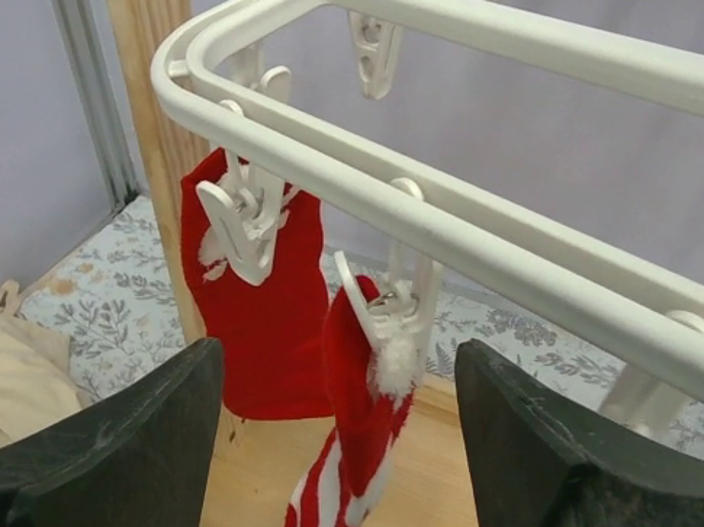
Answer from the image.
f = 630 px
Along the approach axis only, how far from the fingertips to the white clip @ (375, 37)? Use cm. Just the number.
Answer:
19.1
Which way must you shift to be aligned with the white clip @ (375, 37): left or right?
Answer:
right
